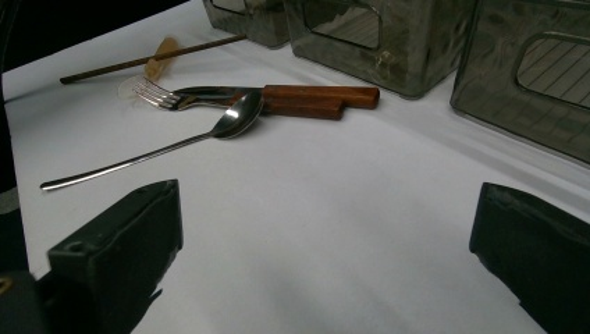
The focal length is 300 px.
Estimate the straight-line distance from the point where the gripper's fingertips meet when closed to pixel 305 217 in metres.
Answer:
0.06

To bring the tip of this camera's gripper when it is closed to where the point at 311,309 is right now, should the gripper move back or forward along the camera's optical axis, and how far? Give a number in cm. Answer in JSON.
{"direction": "forward", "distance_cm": 2.3}

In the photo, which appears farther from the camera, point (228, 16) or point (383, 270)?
point (228, 16)

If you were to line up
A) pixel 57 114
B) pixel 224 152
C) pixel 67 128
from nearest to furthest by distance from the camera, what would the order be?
pixel 224 152 → pixel 67 128 → pixel 57 114

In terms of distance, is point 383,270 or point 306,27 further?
point 306,27

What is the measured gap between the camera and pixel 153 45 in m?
0.41

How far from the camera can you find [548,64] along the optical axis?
150mm

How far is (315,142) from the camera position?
0.21 meters

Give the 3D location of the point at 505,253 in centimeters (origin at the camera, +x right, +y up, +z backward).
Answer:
(5.4, -2.2, -7.6)

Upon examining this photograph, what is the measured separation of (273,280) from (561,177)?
160 millimetres

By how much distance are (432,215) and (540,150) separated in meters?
0.08

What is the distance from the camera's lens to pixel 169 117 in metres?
0.27

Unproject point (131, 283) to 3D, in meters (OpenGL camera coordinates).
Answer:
(-0.034, -0.024, -0.062)

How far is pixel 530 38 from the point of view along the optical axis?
0.15m

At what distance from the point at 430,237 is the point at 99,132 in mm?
287

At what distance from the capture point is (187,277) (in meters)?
0.16

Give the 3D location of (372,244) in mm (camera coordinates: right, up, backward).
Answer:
(39, -39, -152)

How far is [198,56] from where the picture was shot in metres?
0.36

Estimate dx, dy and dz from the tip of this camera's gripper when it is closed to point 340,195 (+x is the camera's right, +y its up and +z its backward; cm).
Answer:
(1.8, -1.0, -6.4)

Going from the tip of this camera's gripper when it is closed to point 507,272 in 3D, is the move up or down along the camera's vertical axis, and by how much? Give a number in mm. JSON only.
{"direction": "down", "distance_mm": 20}

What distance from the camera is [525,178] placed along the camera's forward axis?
6.36 inches

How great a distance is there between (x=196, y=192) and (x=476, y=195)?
16.6 centimetres

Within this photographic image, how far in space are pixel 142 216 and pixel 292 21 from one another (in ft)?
0.86

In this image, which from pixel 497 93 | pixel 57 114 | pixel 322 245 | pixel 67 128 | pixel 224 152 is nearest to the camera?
pixel 322 245

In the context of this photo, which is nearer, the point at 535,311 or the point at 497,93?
the point at 535,311

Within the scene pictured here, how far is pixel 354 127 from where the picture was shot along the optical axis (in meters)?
0.22

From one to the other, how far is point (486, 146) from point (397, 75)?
0.08 m
